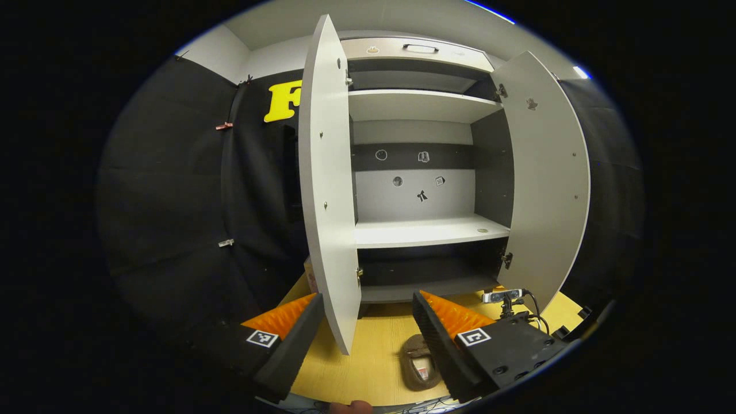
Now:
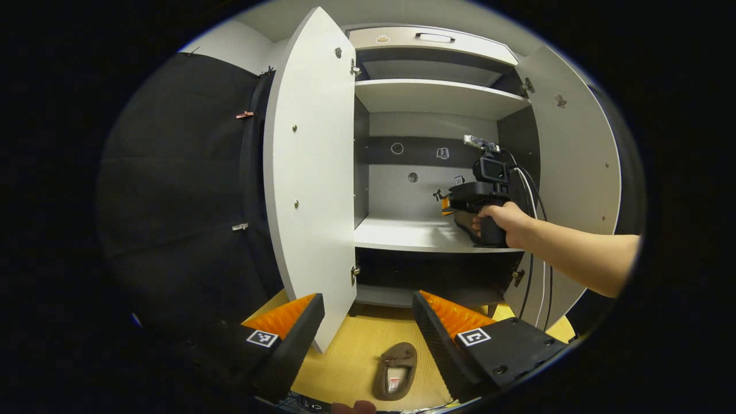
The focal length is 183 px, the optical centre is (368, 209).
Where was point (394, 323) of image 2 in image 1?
[401, 319]
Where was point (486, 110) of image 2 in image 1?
[461, 115]
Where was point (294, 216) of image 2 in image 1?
[324, 217]
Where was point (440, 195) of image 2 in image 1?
[424, 196]
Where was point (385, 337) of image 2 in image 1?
[396, 333]
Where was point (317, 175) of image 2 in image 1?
[334, 180]
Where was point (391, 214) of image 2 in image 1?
[380, 217]
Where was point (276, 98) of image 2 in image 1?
[309, 105]
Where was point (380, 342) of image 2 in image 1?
[394, 337]
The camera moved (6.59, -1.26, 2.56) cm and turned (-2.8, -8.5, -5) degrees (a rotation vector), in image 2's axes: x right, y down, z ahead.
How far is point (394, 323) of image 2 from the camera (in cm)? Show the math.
Match in image 1: (401, 319)
Lens distortion: too large to triangulate
Depth by eye ≈ 47.6 cm
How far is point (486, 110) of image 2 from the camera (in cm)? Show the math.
Match in image 1: (461, 115)
Lens distortion: too large to triangulate
Depth by eye ≈ 43.9 cm
